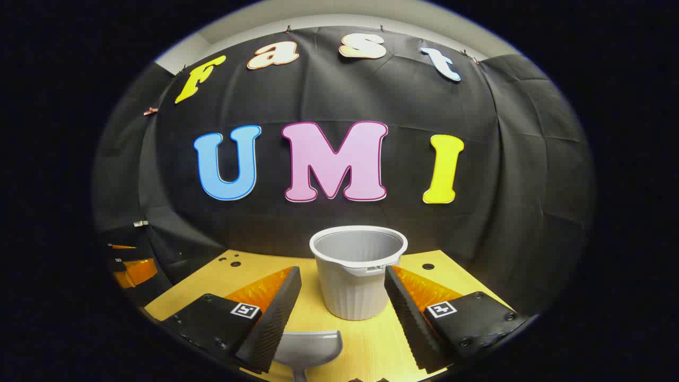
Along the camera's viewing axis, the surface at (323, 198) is 58.4 cm out.
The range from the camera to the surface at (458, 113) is 51.3 cm.
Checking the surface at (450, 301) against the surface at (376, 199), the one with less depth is the surface at (450, 301).
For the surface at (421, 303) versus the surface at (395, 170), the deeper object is the surface at (395, 170).
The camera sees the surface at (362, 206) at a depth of 59.0 cm.
